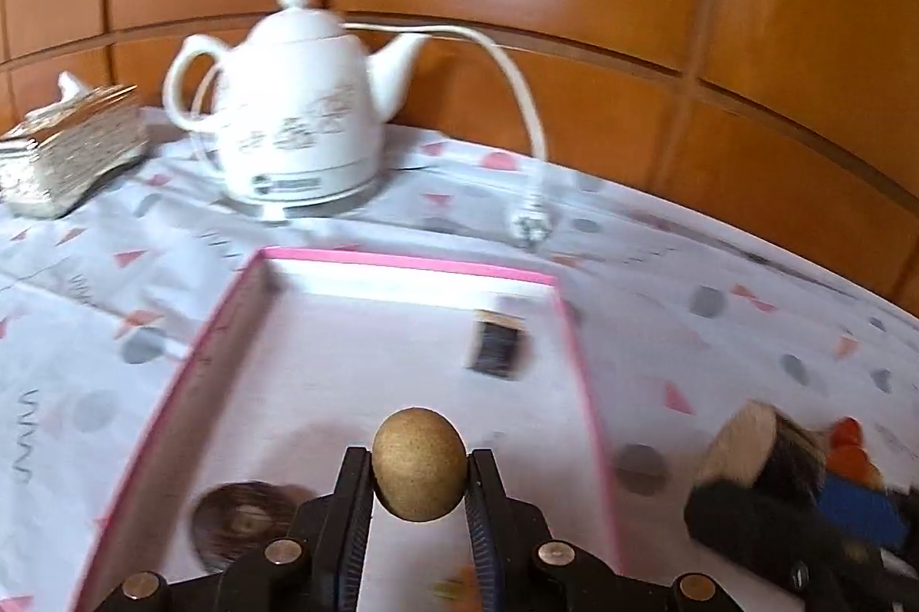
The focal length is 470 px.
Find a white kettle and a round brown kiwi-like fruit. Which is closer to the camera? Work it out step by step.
White kettle: at (298, 114), depth ≈ 31.7 cm
Round brown kiwi-like fruit: at (417, 447), depth ≈ 10.6 cm
Depths: 10.6 < 31.7
Answer: round brown kiwi-like fruit
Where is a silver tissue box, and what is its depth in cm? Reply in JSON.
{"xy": [54, 156], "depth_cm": 34.3}
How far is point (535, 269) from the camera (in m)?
0.308
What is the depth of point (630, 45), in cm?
35.1
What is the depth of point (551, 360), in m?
0.259
